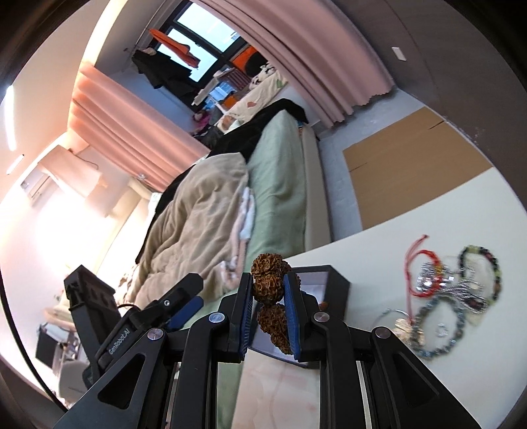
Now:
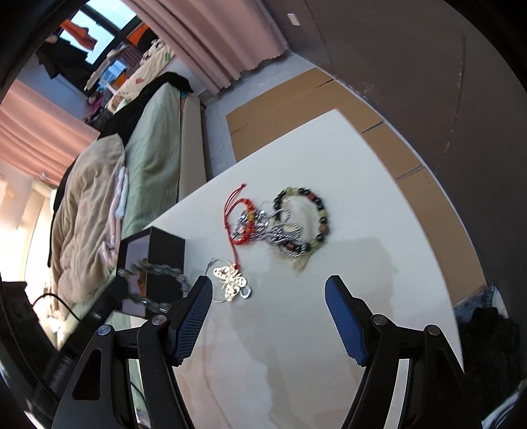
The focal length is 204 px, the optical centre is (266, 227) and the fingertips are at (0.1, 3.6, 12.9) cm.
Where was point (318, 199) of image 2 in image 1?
[494, 259]
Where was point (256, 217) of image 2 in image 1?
[442, 272]
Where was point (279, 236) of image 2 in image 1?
[465, 292]
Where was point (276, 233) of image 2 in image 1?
[462, 289]
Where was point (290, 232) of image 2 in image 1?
[474, 289]
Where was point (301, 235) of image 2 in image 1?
[483, 293]
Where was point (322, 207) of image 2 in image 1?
[497, 266]
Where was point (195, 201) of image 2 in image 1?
[360, 243]
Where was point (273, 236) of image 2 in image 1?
[459, 292]
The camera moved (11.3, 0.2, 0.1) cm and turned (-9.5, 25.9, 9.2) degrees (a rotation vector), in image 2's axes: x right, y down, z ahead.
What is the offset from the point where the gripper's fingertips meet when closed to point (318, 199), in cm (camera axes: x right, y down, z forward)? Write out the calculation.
Match in image 1: (494, 259)
Lens distortion: too large to triangulate
Depth by eye ~ 18.7 cm
Right of the camera = (x - centre x) * depth / focal length = (318 - 266) * 18.7 / 204 = 4.8 cm
Down from the camera = (y - centre y) * depth / focal length = (199 - 227) * 18.7 / 204 = -2.6 cm
Offset = (right, down, depth) - fingertips = (4.8, -2.6, 18.7) - (0.1, 3.6, 12.9) = (4.7, -6.2, 5.8) cm
Between the fingers? no
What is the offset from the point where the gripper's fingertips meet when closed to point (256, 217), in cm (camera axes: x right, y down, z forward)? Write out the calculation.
Match in image 1: (442, 272)
Lens distortion: too large to triangulate
Depth by eye ~ 21.3 cm
Right of the camera = (x - centre x) * depth / focal length = (256 - 266) * 21.3 / 204 = -1.0 cm
Down from the camera = (y - centre y) * depth / focal length = (217 - 227) * 21.3 / 204 = -1.0 cm
Offset = (right, down, depth) - fingertips = (-1.0, -1.0, 21.3) - (0.1, 3.6, 12.9) = (-1.1, -4.6, 8.4) cm
Between the fingers? no
